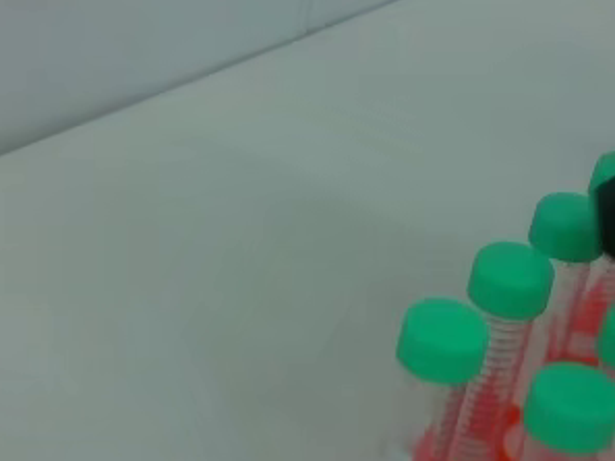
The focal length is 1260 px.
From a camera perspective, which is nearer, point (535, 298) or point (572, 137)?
point (535, 298)

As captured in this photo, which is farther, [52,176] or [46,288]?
[52,176]

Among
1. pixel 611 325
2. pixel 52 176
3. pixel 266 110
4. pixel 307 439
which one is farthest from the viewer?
pixel 266 110

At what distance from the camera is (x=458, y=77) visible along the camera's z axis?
693 millimetres

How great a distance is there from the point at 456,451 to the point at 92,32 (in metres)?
0.321

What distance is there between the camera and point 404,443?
1.018 ft

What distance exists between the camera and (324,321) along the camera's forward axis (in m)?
0.491

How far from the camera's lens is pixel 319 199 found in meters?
0.568

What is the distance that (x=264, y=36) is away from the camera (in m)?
0.691

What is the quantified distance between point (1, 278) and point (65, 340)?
0.046 m

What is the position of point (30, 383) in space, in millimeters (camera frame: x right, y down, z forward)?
(-98, 54, 439)

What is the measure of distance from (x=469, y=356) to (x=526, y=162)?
0.343 metres

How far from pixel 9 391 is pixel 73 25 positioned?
209 mm

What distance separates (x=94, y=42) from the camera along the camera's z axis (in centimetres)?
59.5

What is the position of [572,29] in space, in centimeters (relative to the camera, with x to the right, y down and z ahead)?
(15.7, -11.8, 76.8)

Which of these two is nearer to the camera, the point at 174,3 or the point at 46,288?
the point at 46,288

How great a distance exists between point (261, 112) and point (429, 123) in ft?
0.279

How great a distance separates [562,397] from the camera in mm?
280

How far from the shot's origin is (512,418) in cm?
36.0

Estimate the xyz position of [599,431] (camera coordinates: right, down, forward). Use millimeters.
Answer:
(64, 44, 277)

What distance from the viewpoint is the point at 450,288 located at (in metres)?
0.522

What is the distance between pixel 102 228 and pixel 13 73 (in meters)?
0.090

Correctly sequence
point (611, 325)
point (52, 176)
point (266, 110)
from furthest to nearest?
point (266, 110)
point (52, 176)
point (611, 325)
